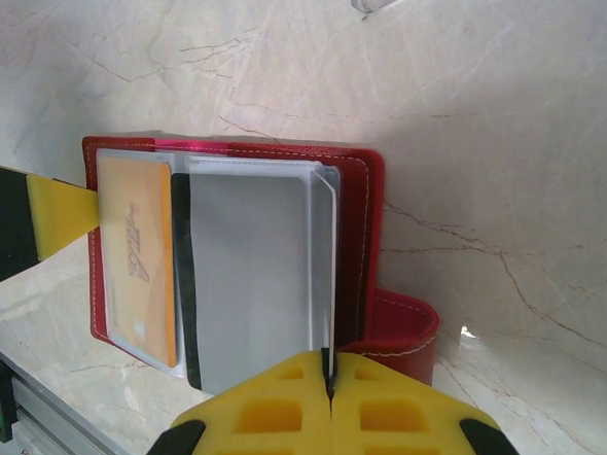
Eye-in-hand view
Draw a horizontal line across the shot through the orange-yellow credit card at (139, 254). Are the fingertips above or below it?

below

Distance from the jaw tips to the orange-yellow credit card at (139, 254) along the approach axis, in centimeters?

7.9 cm

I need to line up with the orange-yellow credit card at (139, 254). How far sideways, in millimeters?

left: 80 mm

